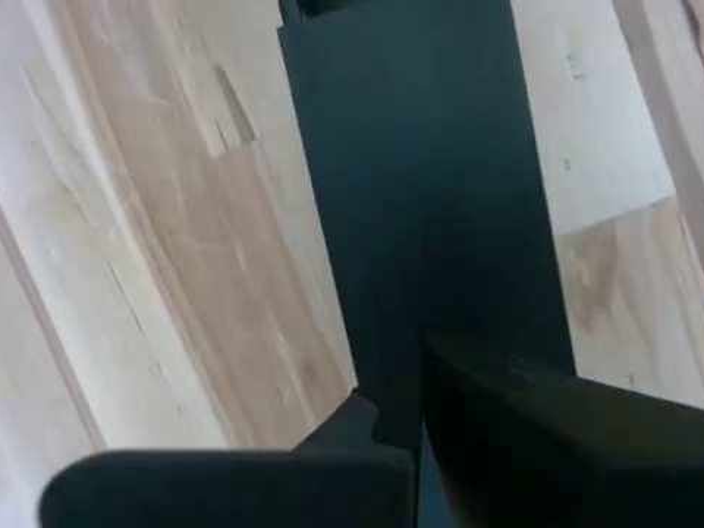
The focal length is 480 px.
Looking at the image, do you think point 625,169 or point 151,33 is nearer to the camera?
point 625,169

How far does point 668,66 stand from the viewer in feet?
0.439

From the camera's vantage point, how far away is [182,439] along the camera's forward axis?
18.0 cm

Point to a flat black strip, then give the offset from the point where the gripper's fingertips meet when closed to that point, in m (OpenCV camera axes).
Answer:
(414, 191), offset (0.000, -0.037, 0.006)

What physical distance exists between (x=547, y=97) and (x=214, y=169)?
110mm

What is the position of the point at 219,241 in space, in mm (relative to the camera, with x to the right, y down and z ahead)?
(-46, -8, 169)

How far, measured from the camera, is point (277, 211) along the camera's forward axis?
163 millimetres

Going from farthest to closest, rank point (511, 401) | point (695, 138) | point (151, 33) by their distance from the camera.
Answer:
point (151, 33) > point (695, 138) > point (511, 401)

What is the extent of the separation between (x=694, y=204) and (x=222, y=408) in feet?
0.555

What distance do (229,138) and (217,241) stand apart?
0.035 meters

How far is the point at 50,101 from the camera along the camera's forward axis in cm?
17.5

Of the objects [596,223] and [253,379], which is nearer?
[596,223]

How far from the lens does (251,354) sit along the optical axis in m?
0.171

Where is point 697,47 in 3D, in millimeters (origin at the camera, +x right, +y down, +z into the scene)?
(99, -62, 132)

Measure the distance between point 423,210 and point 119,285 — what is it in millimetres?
123

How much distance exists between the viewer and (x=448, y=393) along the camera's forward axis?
0.080 meters

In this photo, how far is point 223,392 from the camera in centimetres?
17.5

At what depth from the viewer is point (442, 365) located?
8.4cm
